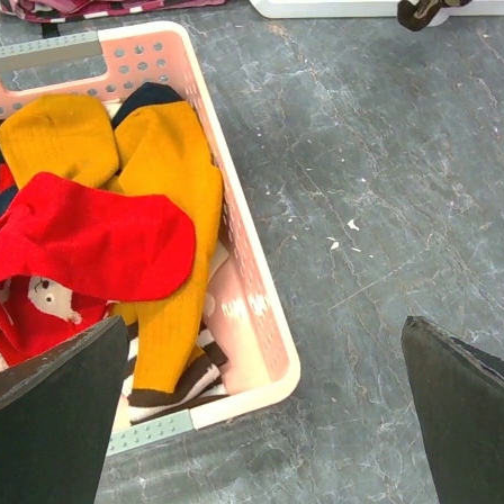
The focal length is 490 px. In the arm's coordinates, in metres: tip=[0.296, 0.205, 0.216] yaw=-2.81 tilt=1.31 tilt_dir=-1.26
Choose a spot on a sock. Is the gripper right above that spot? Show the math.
Sock: pixel (55, 137)
Where the gripper would land: (246, 395)
Offset right in the image ≈ -0.149 m
Offset up in the image ≈ 0.199 m
Image right, in the arm's axes = (cos(yaw), sin(yaw)) = (cos(-2.81), sin(-2.81)) = (-0.946, -0.326)
Image up, in the arm's axes = (-sin(yaw), cos(yaw)) = (0.326, -0.946)
Move = offset right × image right + offset up × image up = -0.149 × (-0.946, -0.326) + 0.199 × (0.326, -0.946) = (0.206, -0.140) m
Target = tip + move = (0.296, 0.205) + (0.206, -0.140) = (0.502, 0.065) m
Distance to move = √(0.206² + (-0.140)²) = 0.249 m
Lined up (within 0.02 m)? 0.249 ≥ 0.02, so no
